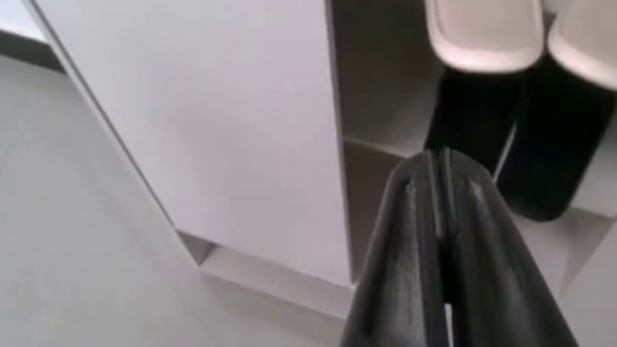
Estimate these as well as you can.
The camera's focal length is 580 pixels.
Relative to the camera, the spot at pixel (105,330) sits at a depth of 91.7 cm.
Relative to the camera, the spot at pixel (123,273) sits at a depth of 96.8 cm.
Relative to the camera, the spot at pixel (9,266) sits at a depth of 100.7 cm.
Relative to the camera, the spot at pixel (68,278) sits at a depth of 97.7 cm.
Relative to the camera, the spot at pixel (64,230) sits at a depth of 103.1 cm.
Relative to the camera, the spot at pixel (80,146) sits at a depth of 111.9 cm.
